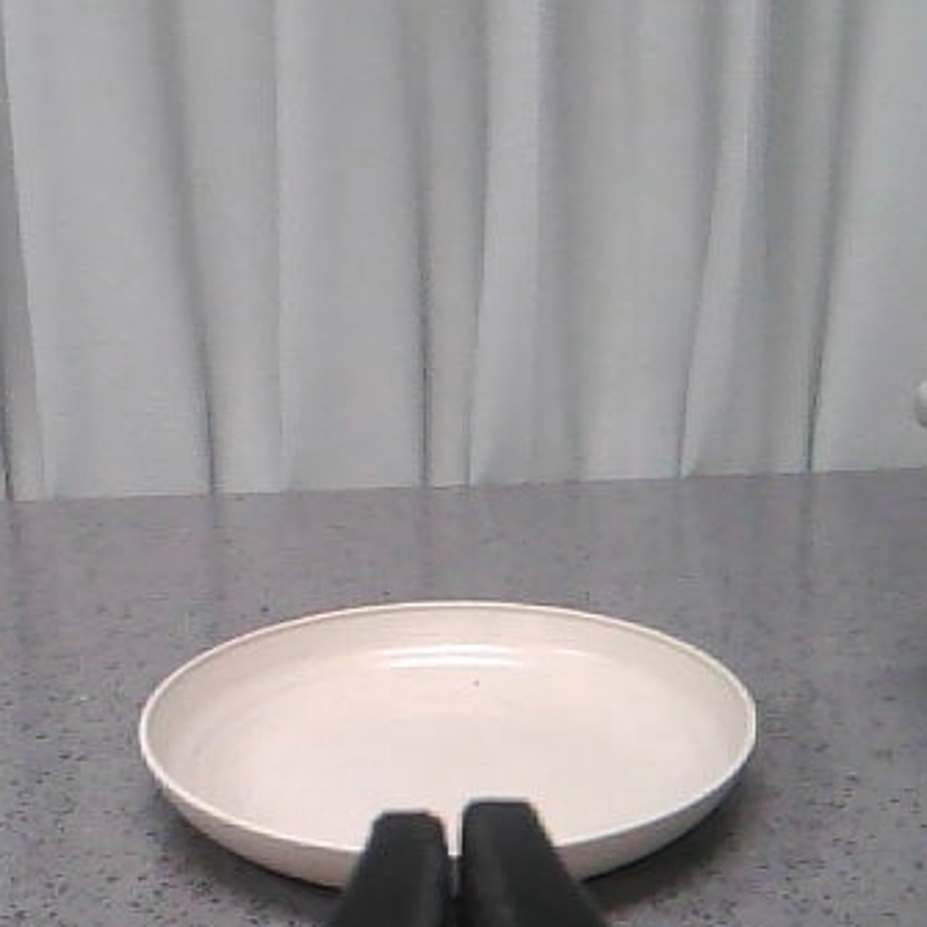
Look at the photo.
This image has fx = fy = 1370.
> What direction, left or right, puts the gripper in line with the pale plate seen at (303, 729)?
Left
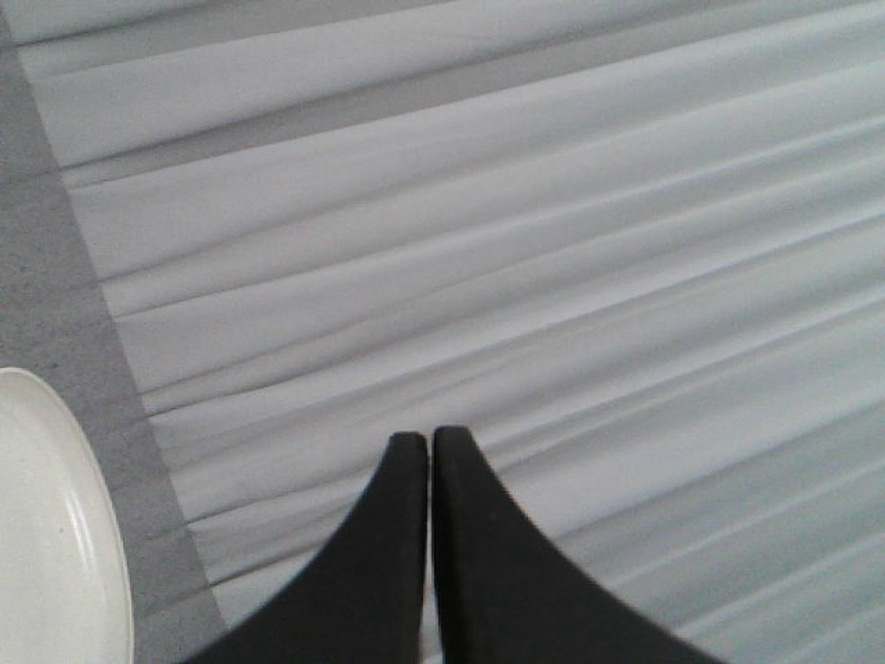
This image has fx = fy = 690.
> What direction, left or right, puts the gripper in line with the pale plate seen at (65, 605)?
Left
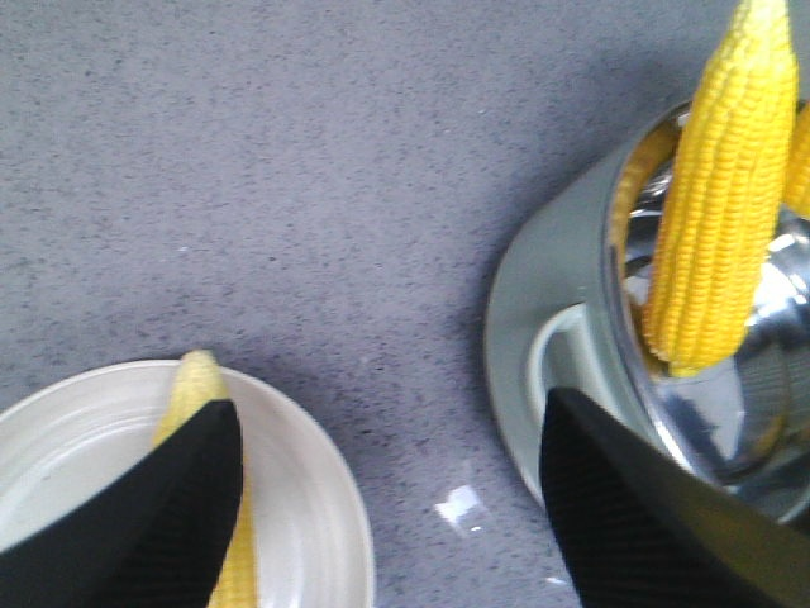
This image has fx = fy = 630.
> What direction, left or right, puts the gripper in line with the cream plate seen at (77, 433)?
Left
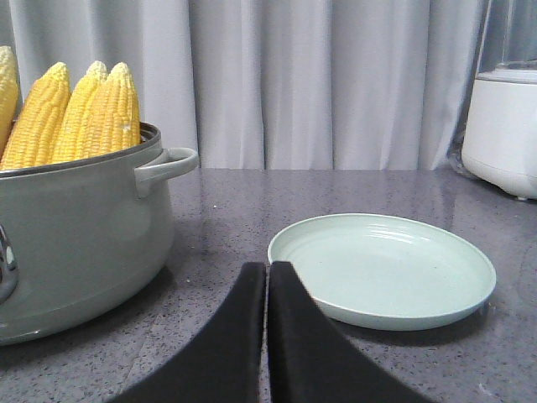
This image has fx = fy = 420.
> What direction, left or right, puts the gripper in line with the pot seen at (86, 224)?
Left
